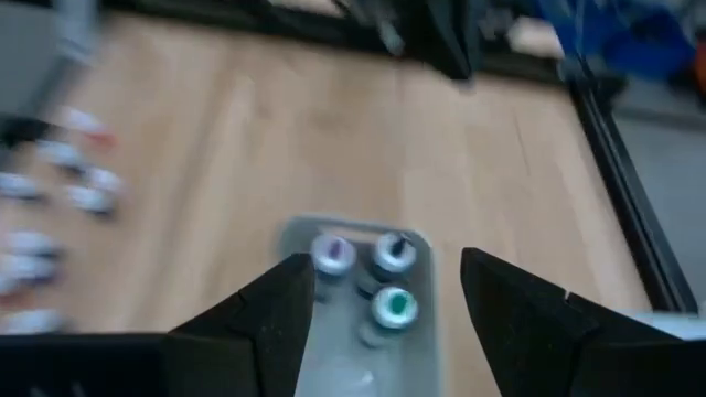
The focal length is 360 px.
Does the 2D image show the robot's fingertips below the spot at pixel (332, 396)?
no
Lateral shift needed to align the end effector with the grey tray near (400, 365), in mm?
32 right
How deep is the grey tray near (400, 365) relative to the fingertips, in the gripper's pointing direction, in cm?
16.2
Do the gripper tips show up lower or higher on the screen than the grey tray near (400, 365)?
higher
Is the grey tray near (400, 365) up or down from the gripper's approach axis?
down
